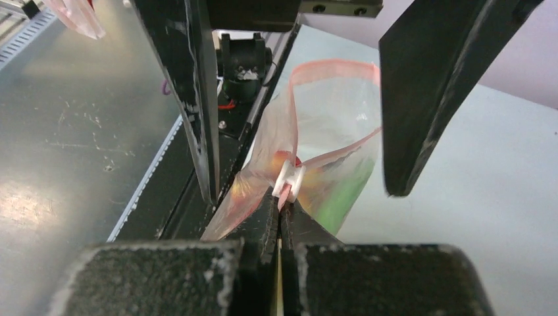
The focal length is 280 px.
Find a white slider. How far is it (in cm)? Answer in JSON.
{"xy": [291, 174], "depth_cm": 12.2}
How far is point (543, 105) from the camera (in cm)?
67.5
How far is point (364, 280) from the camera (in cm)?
3.2
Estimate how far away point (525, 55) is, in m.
0.637
